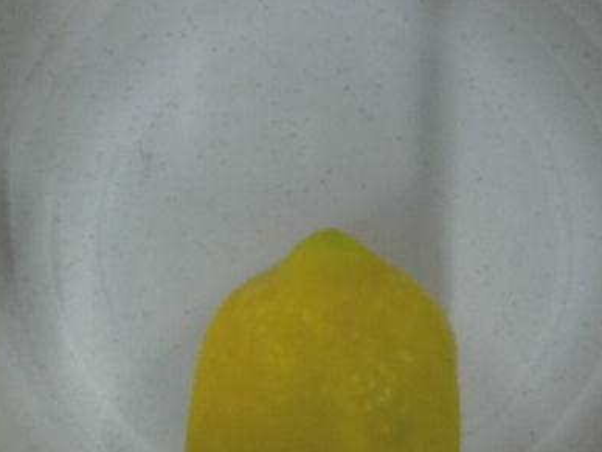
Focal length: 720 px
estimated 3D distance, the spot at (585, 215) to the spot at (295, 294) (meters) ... 0.08
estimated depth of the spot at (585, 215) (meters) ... 0.17
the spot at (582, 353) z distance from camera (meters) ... 0.18
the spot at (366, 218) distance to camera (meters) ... 0.18
